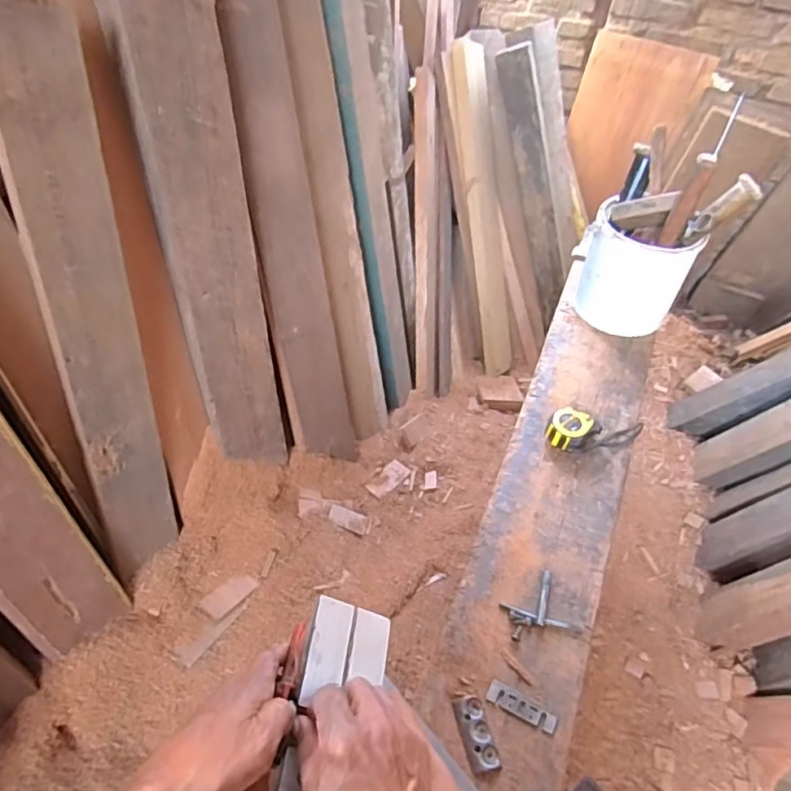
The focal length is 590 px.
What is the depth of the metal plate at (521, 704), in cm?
69.1
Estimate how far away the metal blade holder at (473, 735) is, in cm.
67.2
